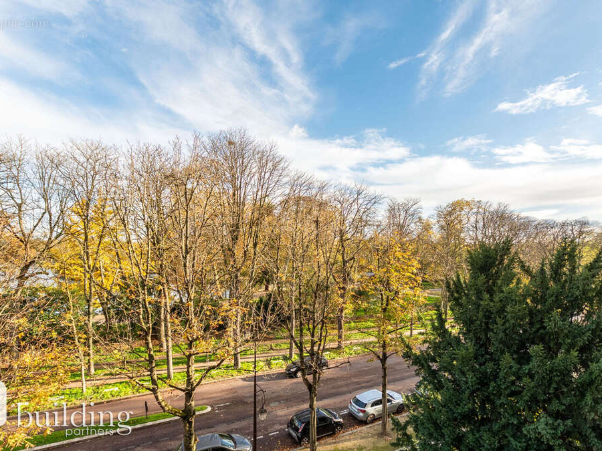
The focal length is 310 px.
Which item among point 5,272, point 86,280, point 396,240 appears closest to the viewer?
point 5,272

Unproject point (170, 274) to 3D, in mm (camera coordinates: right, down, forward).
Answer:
(-6925, 2696, 17697)

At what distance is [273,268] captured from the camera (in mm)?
15806

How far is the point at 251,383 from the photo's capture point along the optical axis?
869 inches

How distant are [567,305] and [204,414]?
59.6 ft

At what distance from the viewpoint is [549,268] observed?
8298 mm

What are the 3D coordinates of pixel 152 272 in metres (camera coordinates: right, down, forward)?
(-7.09, 2.32, 15.99)

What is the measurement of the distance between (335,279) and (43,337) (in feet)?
46.5

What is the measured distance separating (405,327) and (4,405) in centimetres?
1460

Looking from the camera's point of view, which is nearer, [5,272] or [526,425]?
[526,425]

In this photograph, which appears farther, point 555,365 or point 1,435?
point 1,435

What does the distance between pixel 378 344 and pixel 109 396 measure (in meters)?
16.3

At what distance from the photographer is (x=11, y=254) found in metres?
17.4

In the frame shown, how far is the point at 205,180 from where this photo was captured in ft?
47.9

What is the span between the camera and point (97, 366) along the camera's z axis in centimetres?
2402

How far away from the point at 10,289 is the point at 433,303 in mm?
38926

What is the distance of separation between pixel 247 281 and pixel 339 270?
298 inches

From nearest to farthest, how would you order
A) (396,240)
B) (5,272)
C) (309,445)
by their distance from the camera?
1. (5,272)
2. (309,445)
3. (396,240)

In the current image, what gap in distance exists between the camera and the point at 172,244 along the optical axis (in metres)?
15.4

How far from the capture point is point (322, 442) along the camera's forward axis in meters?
14.9

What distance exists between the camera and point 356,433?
50.7 ft

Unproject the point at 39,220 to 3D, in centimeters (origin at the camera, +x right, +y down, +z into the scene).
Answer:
(-1866, -36, 2476)

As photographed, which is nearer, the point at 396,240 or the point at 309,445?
the point at 309,445
